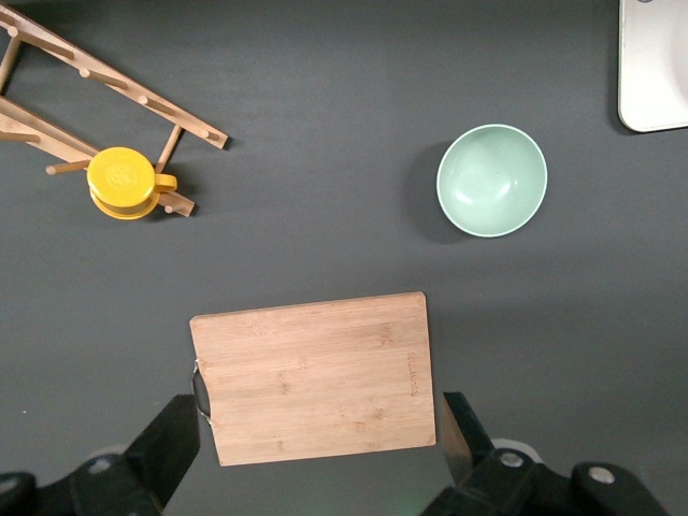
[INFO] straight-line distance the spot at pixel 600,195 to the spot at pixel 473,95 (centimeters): 22
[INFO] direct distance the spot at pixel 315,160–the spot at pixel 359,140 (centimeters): 6
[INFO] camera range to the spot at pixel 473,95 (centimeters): 53
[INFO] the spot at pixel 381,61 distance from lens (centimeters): 52
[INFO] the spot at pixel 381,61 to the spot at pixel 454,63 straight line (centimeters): 9
